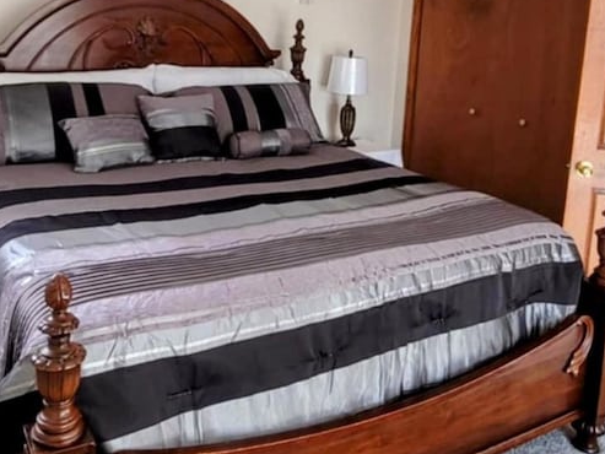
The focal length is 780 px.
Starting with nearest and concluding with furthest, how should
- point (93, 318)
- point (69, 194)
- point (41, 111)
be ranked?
point (93, 318) → point (69, 194) → point (41, 111)

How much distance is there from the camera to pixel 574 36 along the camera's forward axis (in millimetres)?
3903

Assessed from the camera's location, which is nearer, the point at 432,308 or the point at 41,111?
the point at 432,308

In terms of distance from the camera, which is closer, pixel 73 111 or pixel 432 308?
pixel 432 308

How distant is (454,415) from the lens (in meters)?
2.20

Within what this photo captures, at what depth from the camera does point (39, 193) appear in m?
2.69

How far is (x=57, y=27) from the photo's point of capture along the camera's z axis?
359cm

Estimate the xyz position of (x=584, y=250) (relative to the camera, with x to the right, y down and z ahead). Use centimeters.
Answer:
(118, 10, 329)

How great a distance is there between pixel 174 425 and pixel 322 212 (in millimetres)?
1028

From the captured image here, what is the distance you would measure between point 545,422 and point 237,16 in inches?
101

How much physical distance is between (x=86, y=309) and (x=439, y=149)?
3320mm

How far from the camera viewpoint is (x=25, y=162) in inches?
123

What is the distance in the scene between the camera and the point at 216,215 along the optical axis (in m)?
2.50

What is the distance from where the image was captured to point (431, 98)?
472cm

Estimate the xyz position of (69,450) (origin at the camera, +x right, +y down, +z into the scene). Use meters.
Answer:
(-0.45, 0.43, 1.51)

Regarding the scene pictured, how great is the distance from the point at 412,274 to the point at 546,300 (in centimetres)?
56

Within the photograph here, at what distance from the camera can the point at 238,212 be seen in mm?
2538

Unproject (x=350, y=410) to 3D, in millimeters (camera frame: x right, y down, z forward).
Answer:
(123, 473, 2029)

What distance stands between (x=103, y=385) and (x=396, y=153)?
3.23m

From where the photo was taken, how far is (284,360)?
1876 mm

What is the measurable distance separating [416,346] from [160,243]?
2.51ft

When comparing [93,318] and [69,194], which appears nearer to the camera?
[93,318]

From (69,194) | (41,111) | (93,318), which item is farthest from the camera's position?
(41,111)
